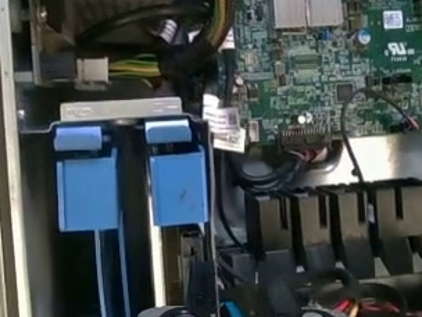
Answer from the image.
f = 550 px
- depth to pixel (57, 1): 22.1cm.
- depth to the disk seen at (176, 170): 20.6cm.
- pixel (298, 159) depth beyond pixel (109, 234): 11.0cm.
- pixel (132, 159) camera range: 22.4cm.
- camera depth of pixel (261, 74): 34.6cm.
